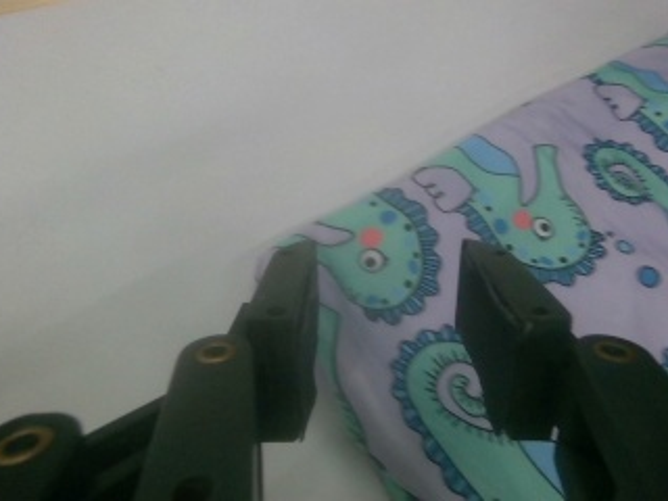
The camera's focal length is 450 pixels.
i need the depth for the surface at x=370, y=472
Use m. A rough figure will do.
Looking through the camera, the surface at x=370, y=472 is about 0.14m away.
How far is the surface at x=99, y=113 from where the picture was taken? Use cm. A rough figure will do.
The z-distance from the camera to the surface at x=99, y=113 is 19cm.
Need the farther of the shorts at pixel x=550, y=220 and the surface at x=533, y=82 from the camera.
Depth comparison of the shorts at pixel x=550, y=220 and the surface at x=533, y=82: the farther is the surface at x=533, y=82.
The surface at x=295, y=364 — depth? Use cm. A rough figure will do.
Seen from the camera, the surface at x=295, y=364 lies at a depth of 8cm.
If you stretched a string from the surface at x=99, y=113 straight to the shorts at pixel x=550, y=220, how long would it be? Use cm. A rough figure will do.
Between the surface at x=99, y=113 and the shorts at pixel x=550, y=220, the distance is 19cm.
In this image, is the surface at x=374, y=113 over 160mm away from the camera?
Yes.
